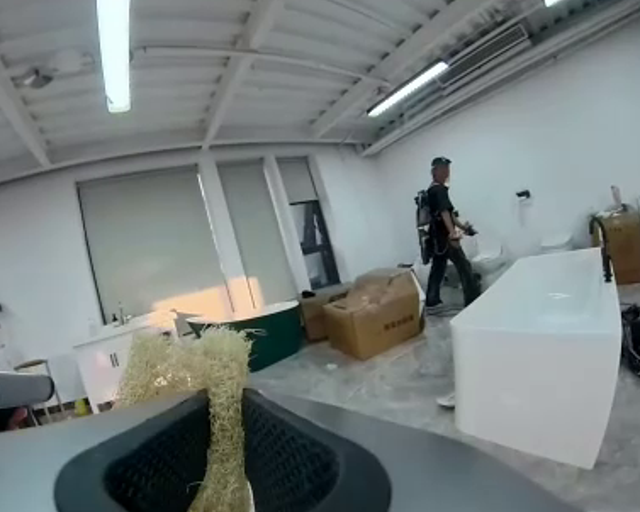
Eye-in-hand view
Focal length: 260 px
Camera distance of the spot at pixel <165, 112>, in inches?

around 87.2 inches

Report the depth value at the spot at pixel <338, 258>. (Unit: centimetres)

around 416.7 centimetres

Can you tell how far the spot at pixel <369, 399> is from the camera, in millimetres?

around 1635 millimetres

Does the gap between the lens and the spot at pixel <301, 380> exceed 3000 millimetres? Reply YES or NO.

NO

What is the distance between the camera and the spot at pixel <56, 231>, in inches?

around 70.4 inches

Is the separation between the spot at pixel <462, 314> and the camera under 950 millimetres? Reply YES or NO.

NO

